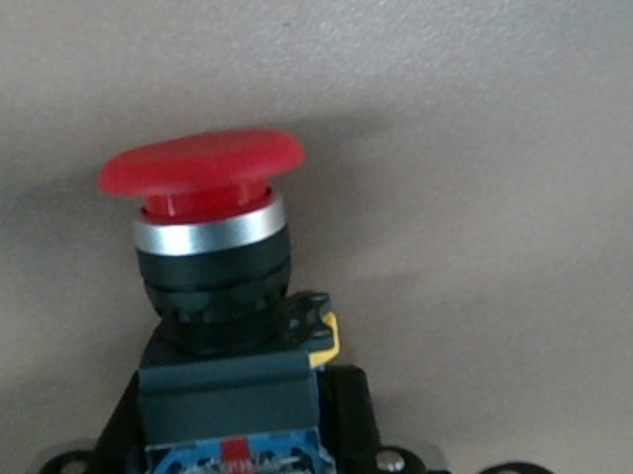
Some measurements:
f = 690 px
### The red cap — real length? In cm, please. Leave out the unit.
3.7

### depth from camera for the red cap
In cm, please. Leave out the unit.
12.9

